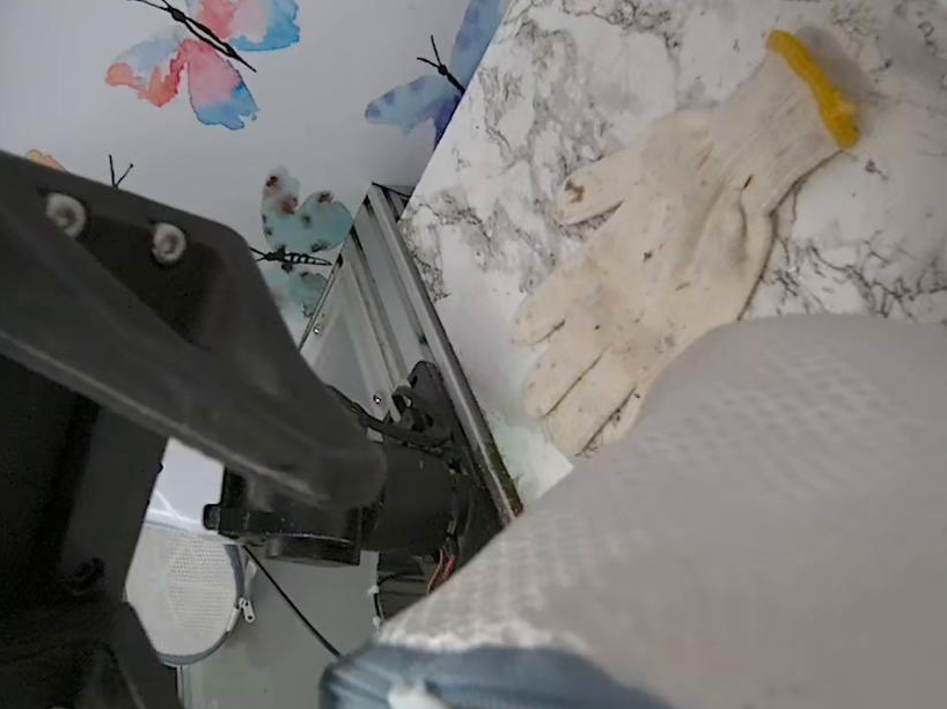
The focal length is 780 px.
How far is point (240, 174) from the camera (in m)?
0.663
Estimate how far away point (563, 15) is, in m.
0.494
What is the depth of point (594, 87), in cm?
45.6
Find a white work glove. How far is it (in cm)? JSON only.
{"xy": [673, 241], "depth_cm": 36.7}
